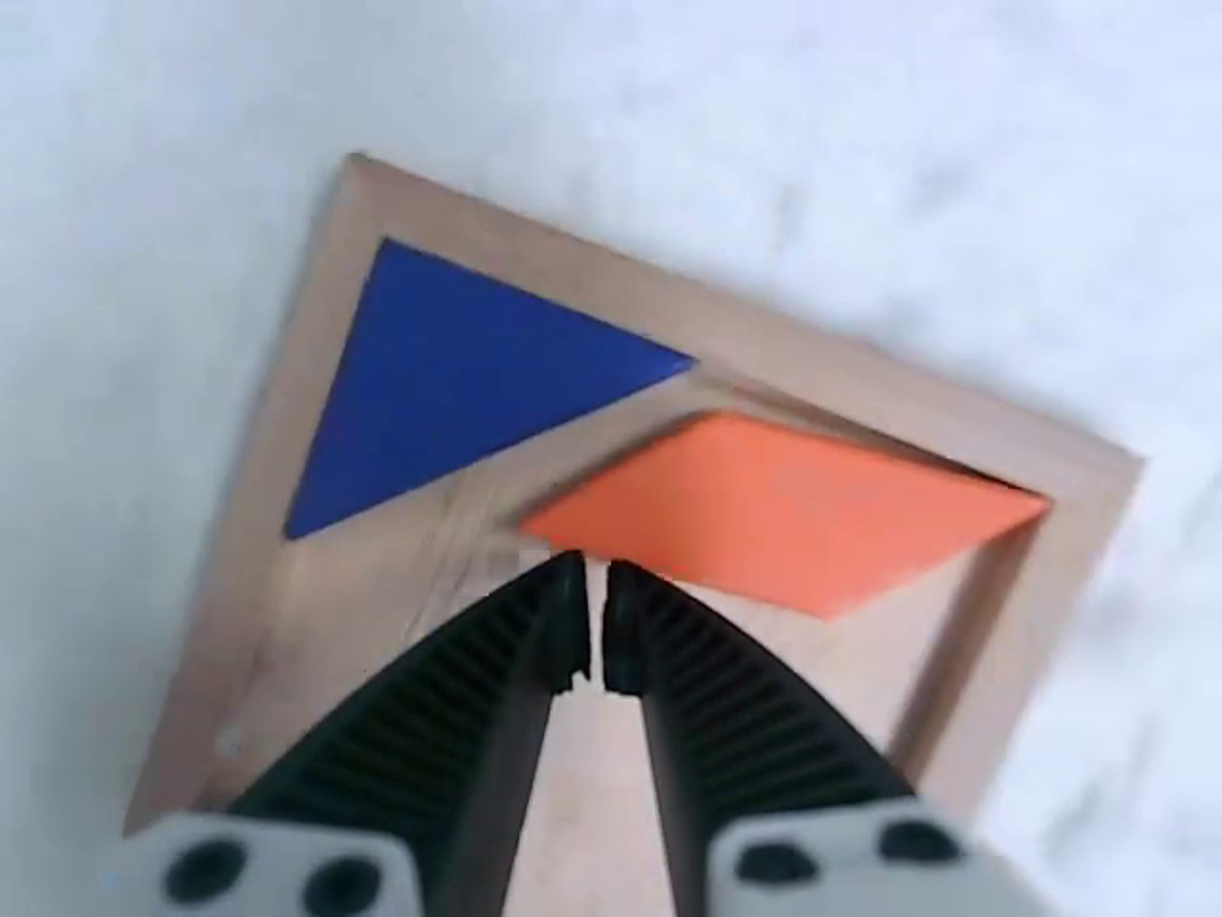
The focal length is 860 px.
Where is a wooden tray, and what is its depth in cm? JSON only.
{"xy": [1070, 526], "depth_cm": 14.0}
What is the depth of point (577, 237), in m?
0.138
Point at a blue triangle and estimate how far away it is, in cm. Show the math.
Position in the image: (449, 373)
Opposite edges: (402, 243), (492, 454)
Span in pixels = √((492 - 402)² + (454 - 243)²) = 229 px
True span ≈ 3.7 cm
Distance from the camera = focal length × true span / span in pixels = 860 × 3.7 / 229 = 13.9 cm
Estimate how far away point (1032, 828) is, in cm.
14.7
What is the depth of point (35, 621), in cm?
15.6
